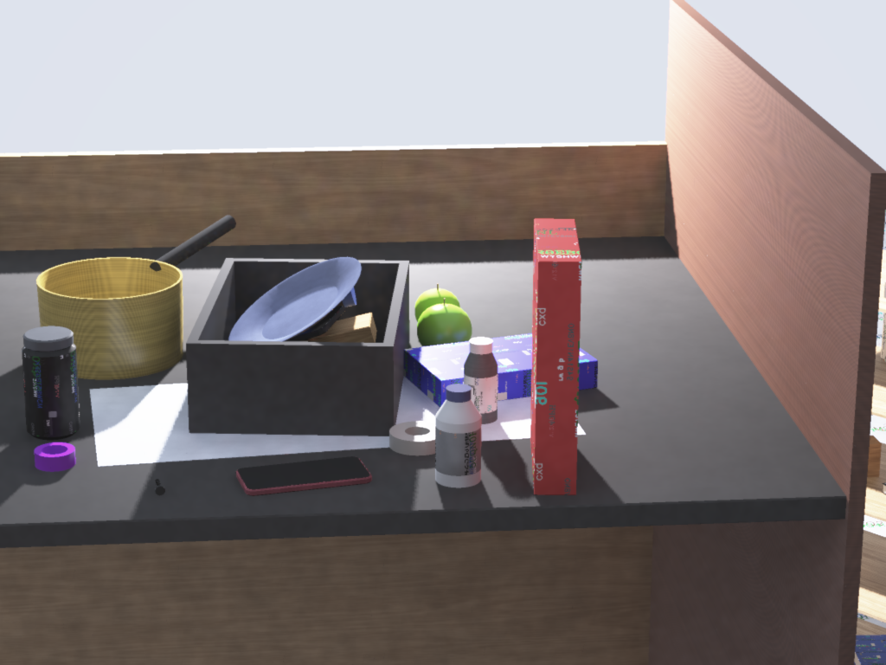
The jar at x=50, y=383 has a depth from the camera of 9 ft.
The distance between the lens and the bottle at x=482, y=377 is 9 ft.
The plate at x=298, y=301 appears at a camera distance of 10 ft.
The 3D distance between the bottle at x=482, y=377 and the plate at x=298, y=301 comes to 1 ft.
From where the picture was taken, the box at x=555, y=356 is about 8 ft away.
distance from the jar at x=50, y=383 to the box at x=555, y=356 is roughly 2 ft
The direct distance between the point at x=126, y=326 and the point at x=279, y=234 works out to 2 ft.
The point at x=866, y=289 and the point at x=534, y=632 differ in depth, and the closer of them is the point at x=866, y=289.
